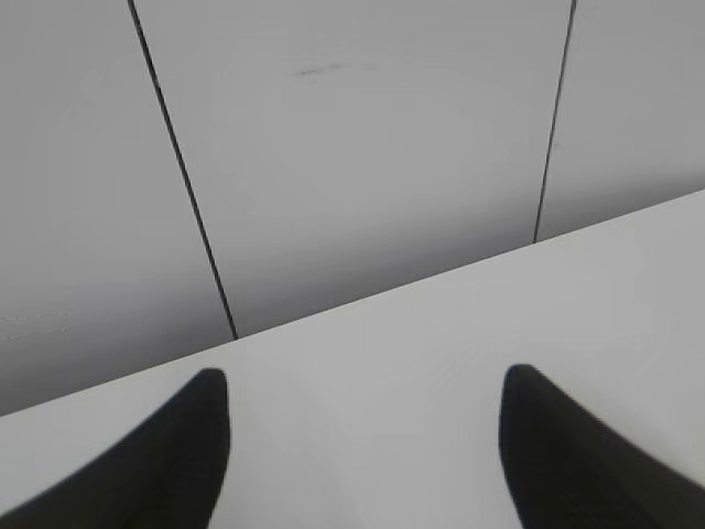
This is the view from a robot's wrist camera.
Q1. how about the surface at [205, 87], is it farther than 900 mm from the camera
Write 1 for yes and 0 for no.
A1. 0

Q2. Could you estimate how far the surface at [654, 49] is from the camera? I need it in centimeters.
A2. 60.0 cm

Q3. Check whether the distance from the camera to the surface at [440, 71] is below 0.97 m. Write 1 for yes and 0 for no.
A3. 1

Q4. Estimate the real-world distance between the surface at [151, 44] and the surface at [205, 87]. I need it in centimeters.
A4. 5.3 cm

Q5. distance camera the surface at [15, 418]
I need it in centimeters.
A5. 50.0 cm

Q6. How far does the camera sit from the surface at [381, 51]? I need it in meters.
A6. 0.500 m

